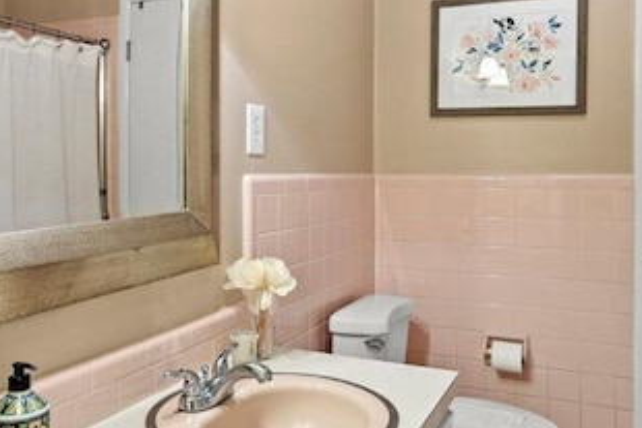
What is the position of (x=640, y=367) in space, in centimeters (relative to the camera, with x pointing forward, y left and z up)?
(231, -107, -51)

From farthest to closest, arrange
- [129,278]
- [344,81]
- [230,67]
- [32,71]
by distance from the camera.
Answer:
[344,81], [230,67], [129,278], [32,71]

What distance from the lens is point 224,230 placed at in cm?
156

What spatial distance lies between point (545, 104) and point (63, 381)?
1.91 meters

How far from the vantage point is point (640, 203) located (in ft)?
7.48

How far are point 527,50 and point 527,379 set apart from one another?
119cm

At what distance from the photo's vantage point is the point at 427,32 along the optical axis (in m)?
2.54

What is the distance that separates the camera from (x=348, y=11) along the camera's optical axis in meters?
2.34

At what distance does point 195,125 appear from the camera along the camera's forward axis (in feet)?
4.66

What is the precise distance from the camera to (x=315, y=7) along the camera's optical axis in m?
2.05

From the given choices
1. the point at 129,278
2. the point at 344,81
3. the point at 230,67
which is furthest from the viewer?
the point at 344,81

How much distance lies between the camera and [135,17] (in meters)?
1.25

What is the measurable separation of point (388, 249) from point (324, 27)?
0.93 m

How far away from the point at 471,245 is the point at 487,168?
29cm

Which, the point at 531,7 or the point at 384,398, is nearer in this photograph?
the point at 384,398

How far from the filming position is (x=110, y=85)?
1.19 meters

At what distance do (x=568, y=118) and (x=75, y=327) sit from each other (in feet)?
6.12

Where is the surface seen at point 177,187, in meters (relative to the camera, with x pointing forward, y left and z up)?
(1.39, 0.31, 0.06)

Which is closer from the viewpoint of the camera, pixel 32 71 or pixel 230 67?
pixel 32 71

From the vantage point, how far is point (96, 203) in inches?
46.1

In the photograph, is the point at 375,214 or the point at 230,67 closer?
the point at 230,67

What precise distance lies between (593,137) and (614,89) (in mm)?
175

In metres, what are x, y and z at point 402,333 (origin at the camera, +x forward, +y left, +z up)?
(2.31, -0.28, -0.41)
